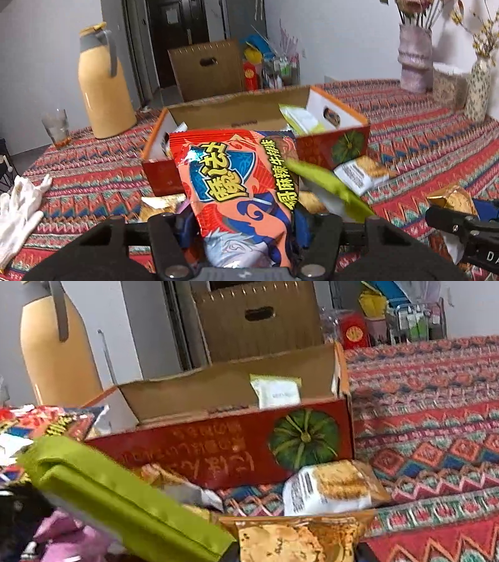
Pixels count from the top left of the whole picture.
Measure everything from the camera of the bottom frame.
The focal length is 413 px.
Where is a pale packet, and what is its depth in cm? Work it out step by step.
Pixel: (277, 391)
Edges: (254, 392), (300, 392)
Size in pixels = 300 - 254 = 46 px
Real size ≈ 4.8 cm
Depth = focal length · real size / size in pixels = 413 · 4.8 / 46 = 43.1 cm
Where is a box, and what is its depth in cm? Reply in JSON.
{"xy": [216, 449], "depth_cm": 33.9}
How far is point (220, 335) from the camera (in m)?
1.25
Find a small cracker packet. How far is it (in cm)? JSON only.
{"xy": [299, 554], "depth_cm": 12.6}
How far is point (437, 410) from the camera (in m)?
0.44
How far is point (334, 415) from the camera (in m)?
0.32
